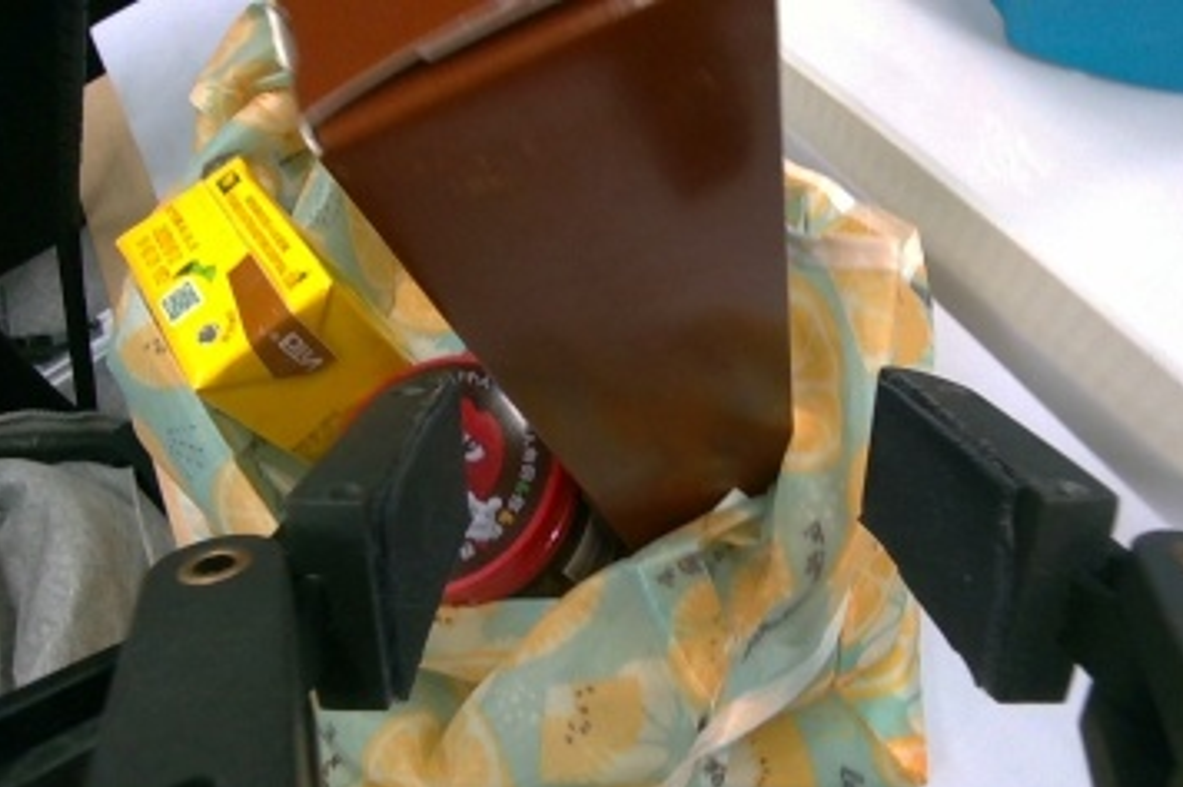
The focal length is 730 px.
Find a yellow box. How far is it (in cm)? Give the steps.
Position in the image: (284, 347)
Edges: (186, 375), (318, 259)
Span in pixels = sqrt((318 - 186)^2 + (375 - 259)^2) = 176 px
Actual span: about 4.1 cm
Distance from the camera = focal length * actual span / span in pixels = 730 * 4.1 / 176 = 17.0 cm
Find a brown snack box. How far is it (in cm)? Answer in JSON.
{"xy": [546, 134], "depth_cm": 8.0}
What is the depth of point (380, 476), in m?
0.07
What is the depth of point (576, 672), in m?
0.17
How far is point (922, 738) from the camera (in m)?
0.19
